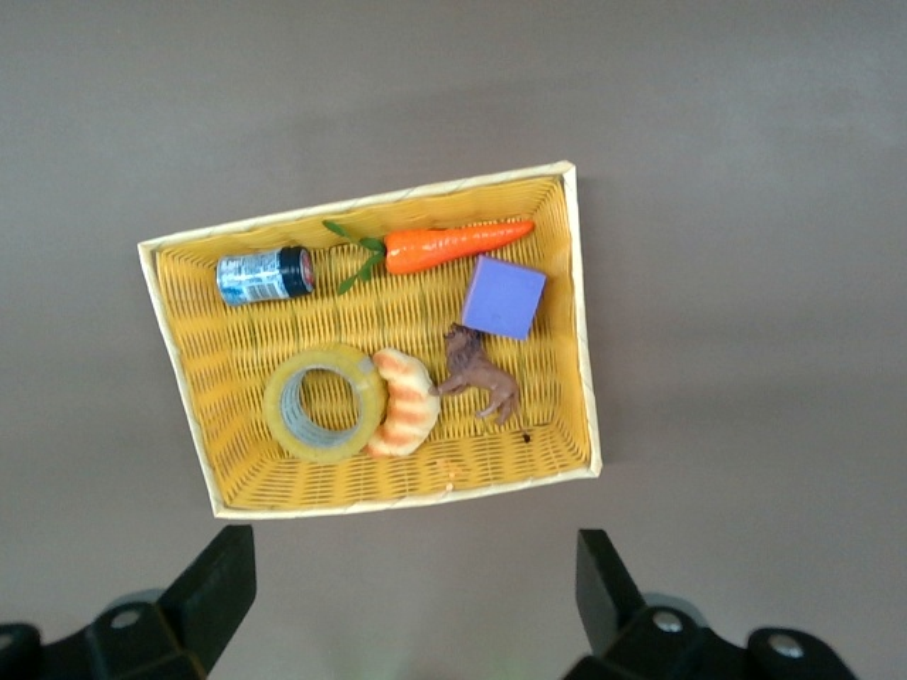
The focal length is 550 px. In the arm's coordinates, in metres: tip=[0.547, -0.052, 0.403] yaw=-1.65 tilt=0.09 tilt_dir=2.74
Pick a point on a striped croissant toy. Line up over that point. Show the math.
Striped croissant toy: pixel (414, 410)
Going straight down, the gripper lands at: (452, 327)
Gap right in the image: about -0.039 m
Gap up in the image: about -0.082 m
Image right, in the arm's axes = (cos(yaw), sin(yaw)) = (cos(-1.65), sin(-1.65)) = (-0.079, -0.997)
Image up, in the arm's axes = (-sin(yaw), cos(yaw)) = (0.997, -0.079)
Move = gap right * image right + gap up * image up = -0.039 * (-0.079, -0.997) + (-0.082) * (0.997, -0.079) = (-0.079, 0.045) m
Target = tip + move = (0.547, -0.052) + (-0.079, 0.045) = (0.468, -0.007) m
Distance to move = sqrt((-0.079)^2 + 0.045^2) = 0.091 m
Lined up before moving (within 0.02 m)? 0.091 >= 0.02, so no
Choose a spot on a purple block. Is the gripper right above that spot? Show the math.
Purple block: pixel (505, 291)
Going straight down, the gripper lands at: (452, 327)
Gap right in the image: about 0.047 m
Gap up in the image: about 0.038 m
Image right, in the arm's axes = (cos(yaw), sin(yaw)) = (cos(-1.65), sin(-1.65)) = (-0.079, -0.997)
Image up, in the arm's axes = (-sin(yaw), cos(yaw)) = (0.997, -0.079)
Move = gap right * image right + gap up * image up = 0.047 * (-0.079, -0.997) + 0.038 * (0.997, -0.079) = (0.034, -0.050) m
Target = tip + move = (0.547, -0.052) + (0.034, -0.050) = (0.581, -0.102) m
Distance to move = sqrt(0.034^2 + (-0.050)^2) = 0.060 m
Lined up (within 0.02 m)? 0.060 >= 0.02, so no
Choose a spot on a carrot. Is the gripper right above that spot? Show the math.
Carrot: pixel (411, 251)
Going straight down, the gripper lands at: (452, 327)
Gap right in the image: about -0.037 m
Gap up in the image: about 0.072 m
Image right, in the arm's axes = (cos(yaw), sin(yaw)) = (cos(-1.65), sin(-1.65)) = (-0.079, -0.997)
Image up, in the arm's axes = (-sin(yaw), cos(yaw)) = (0.997, -0.079)
Move = gap right * image right + gap up * image up = -0.037 * (-0.079, -0.997) + 0.072 * (0.997, -0.079) = (0.075, 0.031) m
Target = tip + move = (0.547, -0.052) + (0.075, 0.031) = (0.622, -0.021) m
Distance to move = sqrt(0.075^2 + 0.031^2) = 0.081 m
Lined up (within 0.02 m)? 0.081 >= 0.02, so no
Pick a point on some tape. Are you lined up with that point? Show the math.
Tape: pixel (306, 439)
Going straight down, the gripper lands at: (452, 327)
Gap right in the image: about -0.145 m
Gap up in the image: about -0.110 m
Image right, in the arm's axes = (cos(yaw), sin(yaw)) = (cos(-1.65), sin(-1.65)) = (-0.079, -0.997)
Image up, in the arm's axes = (-sin(yaw), cos(yaw)) = (0.997, -0.079)
Move = gap right * image right + gap up * image up = -0.145 * (-0.079, -0.997) + (-0.110) * (0.997, -0.079) = (-0.098, 0.153) m
Target = tip + move = (0.547, -0.052) + (-0.098, 0.153) = (0.449, 0.101) m
Distance to move = sqrt((-0.098)^2 + 0.153^2) = 0.182 m
Lined up (within 0.02 m)? 0.182 >= 0.02, so no
